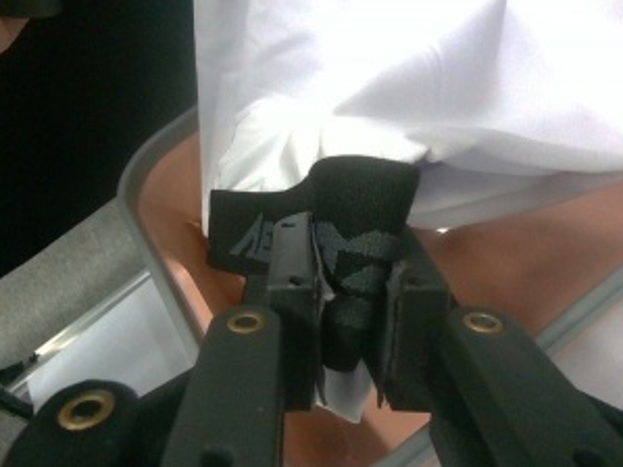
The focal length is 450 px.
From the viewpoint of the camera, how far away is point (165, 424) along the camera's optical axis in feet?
0.210

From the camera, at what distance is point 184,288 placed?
7.78 inches

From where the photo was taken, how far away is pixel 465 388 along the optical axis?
64 millimetres

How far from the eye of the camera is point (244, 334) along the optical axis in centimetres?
6.9

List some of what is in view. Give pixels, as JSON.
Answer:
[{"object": "black band", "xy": [342, 238]}, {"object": "white garment", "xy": [457, 82]}]

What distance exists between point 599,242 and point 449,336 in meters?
0.191

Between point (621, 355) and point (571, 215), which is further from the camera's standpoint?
point (571, 215)

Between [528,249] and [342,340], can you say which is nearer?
[342,340]

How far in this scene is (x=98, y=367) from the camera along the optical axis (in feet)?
0.911

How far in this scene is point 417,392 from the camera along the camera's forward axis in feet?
0.263

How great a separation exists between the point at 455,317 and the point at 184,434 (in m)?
0.045

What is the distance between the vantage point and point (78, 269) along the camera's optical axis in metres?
1.223

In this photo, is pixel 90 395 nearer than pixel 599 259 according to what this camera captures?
Yes

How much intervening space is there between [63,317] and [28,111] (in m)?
0.576

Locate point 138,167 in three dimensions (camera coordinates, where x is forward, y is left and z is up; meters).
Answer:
(0.231, 0.090, 0.034)

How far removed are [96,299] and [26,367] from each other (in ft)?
0.780

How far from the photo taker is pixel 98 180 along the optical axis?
1.051 metres

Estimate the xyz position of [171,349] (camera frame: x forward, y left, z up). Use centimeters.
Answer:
(26.7, 8.3, -6.9)
